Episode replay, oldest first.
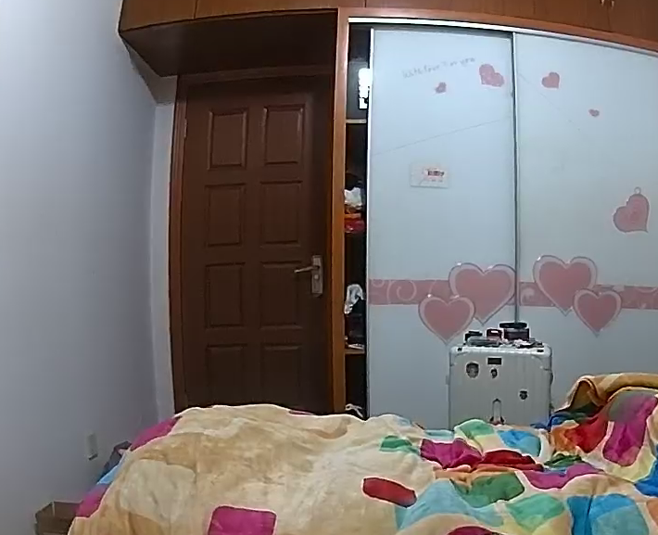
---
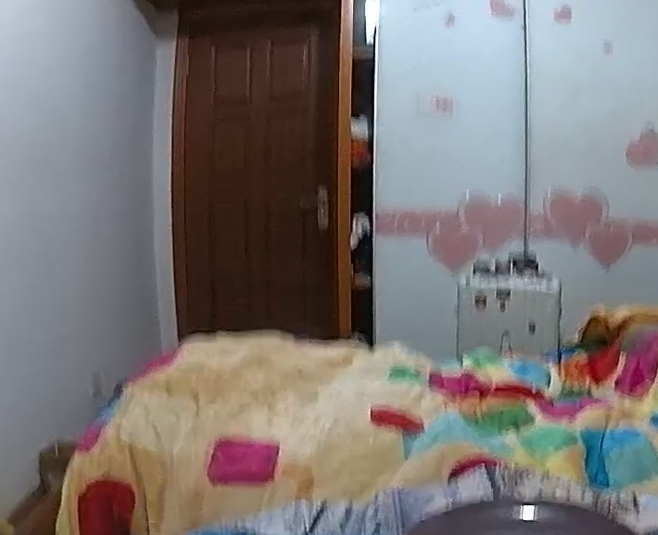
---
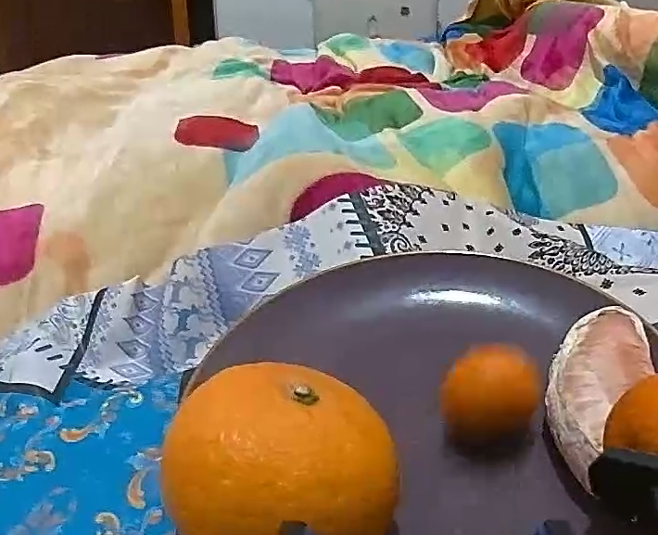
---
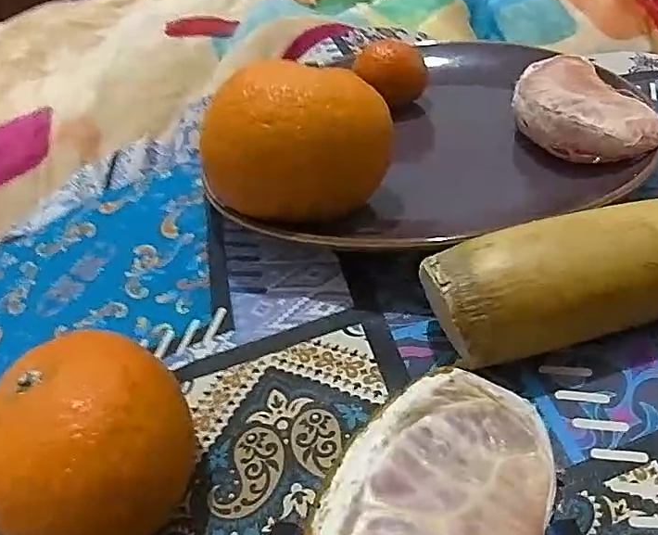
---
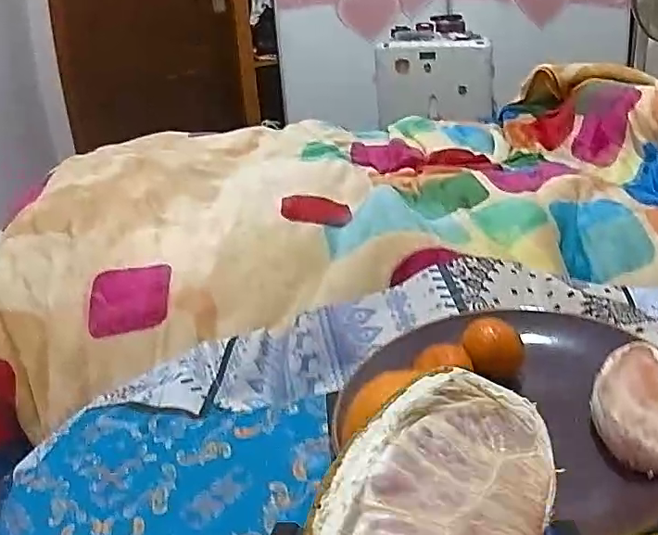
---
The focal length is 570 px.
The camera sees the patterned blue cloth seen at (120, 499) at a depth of 0.3 m.
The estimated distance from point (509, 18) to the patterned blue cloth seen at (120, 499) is 2.1 m.
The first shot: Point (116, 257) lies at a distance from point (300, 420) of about 1.7 m.
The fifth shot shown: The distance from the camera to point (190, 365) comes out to 0.5 m.
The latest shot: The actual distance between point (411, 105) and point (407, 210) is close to 1.2 m.
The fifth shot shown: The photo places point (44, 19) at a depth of 2.3 m.
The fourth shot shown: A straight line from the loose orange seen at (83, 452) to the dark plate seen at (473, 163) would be 0.2 m long.
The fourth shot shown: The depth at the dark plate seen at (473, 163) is 0.2 m.
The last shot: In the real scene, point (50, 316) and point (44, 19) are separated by 2.3 m, point to point.
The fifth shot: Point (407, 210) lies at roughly 0.6 m from the camera.
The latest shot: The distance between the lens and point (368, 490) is 0.1 m.
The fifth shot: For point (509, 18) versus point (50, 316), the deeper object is point (509, 18).
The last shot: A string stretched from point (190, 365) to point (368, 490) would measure 0.4 m.
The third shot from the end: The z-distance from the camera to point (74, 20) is 2.1 m.
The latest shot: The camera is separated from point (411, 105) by 1.7 m.
